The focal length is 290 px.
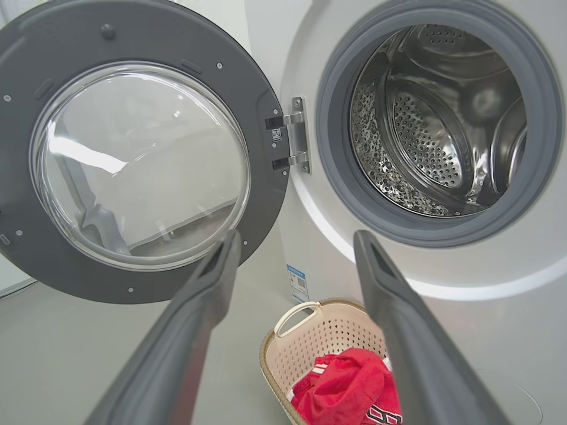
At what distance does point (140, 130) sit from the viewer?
0.386 metres

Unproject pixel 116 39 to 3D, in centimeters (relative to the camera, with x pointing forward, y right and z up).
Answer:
(38.1, -21.7, 22.3)

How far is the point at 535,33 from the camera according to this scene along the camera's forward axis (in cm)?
27.2

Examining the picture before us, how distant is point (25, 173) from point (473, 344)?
2.221 feet

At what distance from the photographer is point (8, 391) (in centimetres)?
62.8

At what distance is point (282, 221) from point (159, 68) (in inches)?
15.11

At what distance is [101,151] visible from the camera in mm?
373

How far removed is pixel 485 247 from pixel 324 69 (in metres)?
0.353

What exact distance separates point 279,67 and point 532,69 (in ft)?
1.186

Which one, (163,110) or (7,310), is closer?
(163,110)

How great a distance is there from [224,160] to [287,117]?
0.159 metres

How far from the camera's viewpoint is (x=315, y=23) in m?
0.451

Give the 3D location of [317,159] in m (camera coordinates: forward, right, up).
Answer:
(0.553, 0.062, 0.101)

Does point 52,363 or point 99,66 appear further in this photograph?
point 52,363

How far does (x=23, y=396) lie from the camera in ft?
2.006

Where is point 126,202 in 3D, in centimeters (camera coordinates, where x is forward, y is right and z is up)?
(39.4, -21.5, 1.5)

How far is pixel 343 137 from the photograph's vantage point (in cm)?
52.8

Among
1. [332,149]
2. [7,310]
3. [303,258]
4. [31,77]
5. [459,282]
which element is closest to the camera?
[31,77]

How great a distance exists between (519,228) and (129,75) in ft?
1.700

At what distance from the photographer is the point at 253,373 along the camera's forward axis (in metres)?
0.625

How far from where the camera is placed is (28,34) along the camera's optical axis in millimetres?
341

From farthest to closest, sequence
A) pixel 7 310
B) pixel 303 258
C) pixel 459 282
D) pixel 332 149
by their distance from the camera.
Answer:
pixel 7 310 → pixel 303 258 → pixel 332 149 → pixel 459 282

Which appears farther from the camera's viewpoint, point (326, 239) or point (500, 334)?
point (326, 239)
